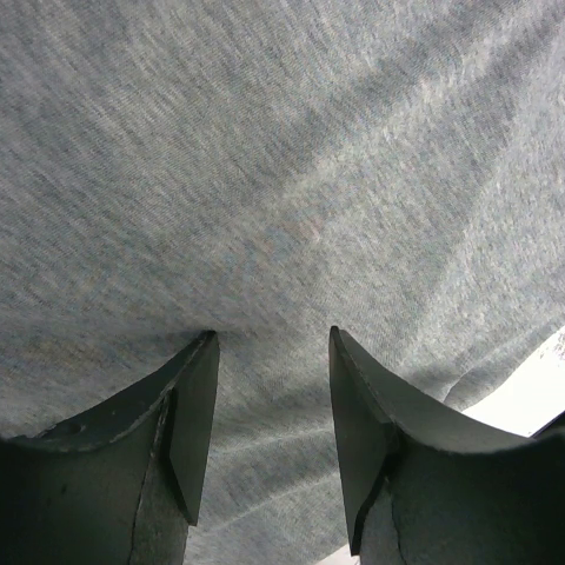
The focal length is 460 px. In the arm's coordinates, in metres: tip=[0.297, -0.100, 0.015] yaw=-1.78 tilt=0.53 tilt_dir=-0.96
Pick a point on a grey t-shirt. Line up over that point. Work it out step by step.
Grey t-shirt: pixel (128, 177)
Where the gripper would land: (261, 328)
Offset right in the image ≈ -0.036 m
Offset up in the image ≈ 0.057 m
Image right, in the arm's axes = (cos(yaw), sin(yaw)) = (cos(-1.78), sin(-1.78)) = (-0.208, -0.978)
Image up, in the arm's axes = (-sin(yaw), cos(yaw)) = (0.978, -0.208)
Move = offset right × image right + offset up × image up = -0.036 × (-0.208, -0.978) + 0.057 × (0.978, -0.208) = (0.063, 0.023) m
Target = tip + move = (0.297, -0.100) + (0.063, 0.023) = (0.360, -0.077) m
Distance to move = √(0.063² + 0.023²) = 0.067 m
Already lined up (within 0.02 m)? 0.067 ≥ 0.02, so no
